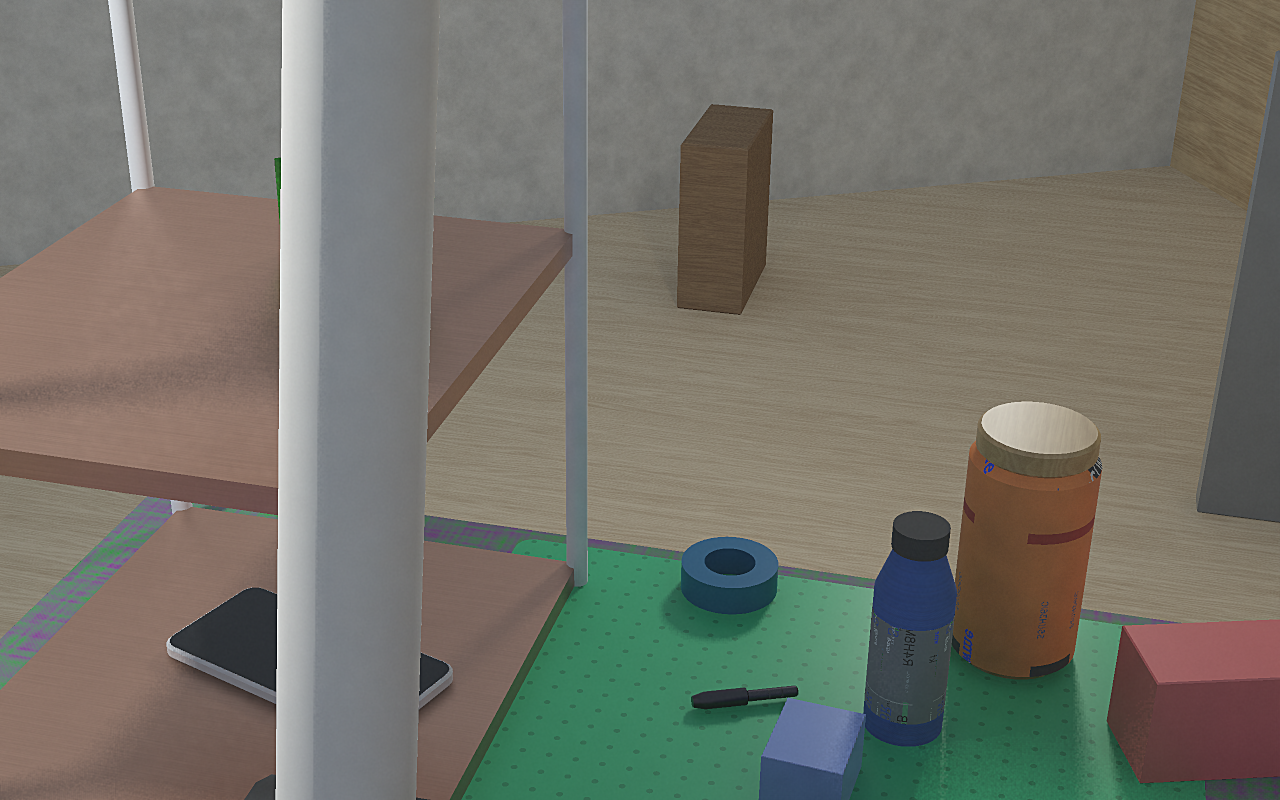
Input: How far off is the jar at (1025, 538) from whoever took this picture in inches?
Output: Roughly 37 inches.
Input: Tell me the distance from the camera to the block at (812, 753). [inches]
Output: About 35 inches.
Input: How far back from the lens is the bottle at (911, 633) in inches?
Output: 36 inches from the camera.
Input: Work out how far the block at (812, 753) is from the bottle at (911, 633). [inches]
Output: Around 3 inches, point to point.
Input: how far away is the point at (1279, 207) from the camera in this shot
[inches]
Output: 109 inches or so.
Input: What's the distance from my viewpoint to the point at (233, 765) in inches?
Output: That's 35 inches.
